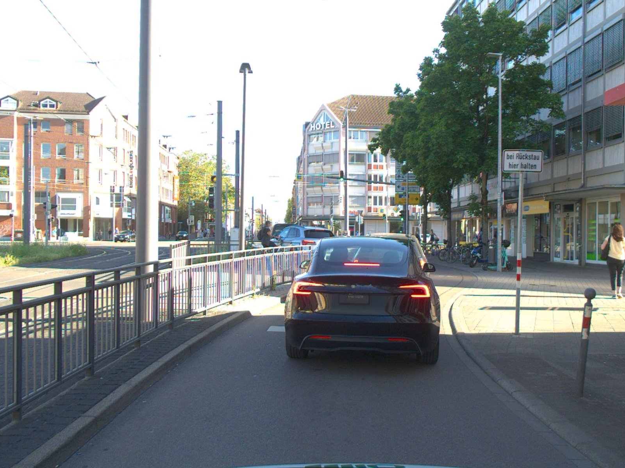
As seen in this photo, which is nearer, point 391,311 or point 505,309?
point 391,311

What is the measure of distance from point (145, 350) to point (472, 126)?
975 inches

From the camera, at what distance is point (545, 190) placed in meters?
33.9

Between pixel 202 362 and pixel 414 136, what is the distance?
2445cm

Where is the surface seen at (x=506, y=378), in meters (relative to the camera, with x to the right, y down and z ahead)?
(2.05, 1.45, 6.62)

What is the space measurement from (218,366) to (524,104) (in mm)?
23528

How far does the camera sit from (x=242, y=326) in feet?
32.7

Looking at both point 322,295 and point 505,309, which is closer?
point 322,295

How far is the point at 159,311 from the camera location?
8.20 metres

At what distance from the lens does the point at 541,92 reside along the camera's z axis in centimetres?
2749

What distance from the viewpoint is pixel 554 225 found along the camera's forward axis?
32.6 m

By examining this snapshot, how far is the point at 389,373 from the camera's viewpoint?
6938 mm

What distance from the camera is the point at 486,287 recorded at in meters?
17.3

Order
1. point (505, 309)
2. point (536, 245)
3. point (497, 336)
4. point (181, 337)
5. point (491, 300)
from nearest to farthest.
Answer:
point (181, 337)
point (497, 336)
point (505, 309)
point (491, 300)
point (536, 245)

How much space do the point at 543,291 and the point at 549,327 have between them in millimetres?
6565

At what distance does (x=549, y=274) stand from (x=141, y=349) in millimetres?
19314

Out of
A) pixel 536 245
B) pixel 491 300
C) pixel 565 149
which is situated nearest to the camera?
pixel 491 300

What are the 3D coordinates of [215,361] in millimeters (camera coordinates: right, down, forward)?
(-1128, 1424, 7391)

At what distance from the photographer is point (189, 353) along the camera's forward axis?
7487 mm

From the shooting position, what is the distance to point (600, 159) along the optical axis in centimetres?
2777

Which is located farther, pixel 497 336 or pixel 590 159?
pixel 590 159

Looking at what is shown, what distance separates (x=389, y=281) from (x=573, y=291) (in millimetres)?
11710

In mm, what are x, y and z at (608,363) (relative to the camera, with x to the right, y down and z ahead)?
(3409, 1427, 7237)
